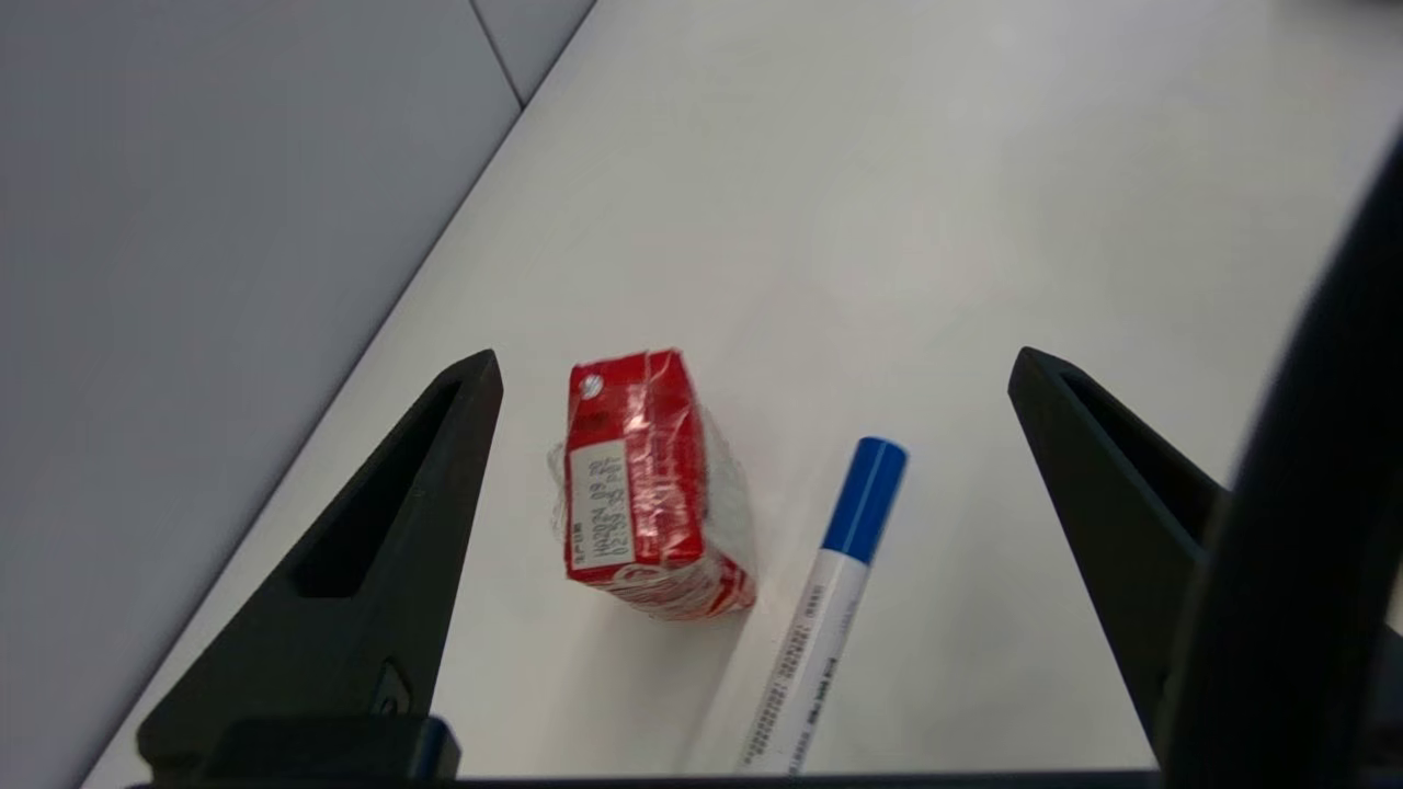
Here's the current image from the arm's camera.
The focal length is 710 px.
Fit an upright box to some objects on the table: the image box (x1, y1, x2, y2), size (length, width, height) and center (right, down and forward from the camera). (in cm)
- red milk carton: [563, 350, 755, 619]; [5.2, 3.5, 8.7]; [-0.5, 3.2, 19.1] cm
- blue whiteboard marker: [739, 437, 906, 775]; [10.1, 1.7, 1.5]; [3.8, 6.2, 21.1] cm

